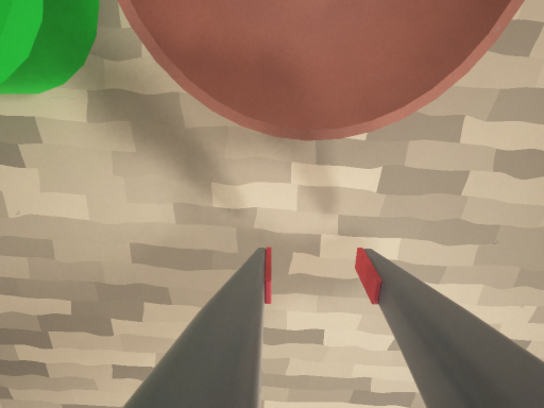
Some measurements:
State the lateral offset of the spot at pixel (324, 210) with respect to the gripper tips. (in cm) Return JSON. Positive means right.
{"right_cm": 0.6}
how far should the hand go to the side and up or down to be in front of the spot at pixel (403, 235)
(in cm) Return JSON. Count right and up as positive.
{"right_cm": 4.2, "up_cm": 0.2}
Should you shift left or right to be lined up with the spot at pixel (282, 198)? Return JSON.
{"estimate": "left"}
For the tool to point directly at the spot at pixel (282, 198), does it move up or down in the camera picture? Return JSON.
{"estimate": "up"}
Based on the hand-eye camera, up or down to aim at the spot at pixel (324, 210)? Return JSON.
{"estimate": "up"}
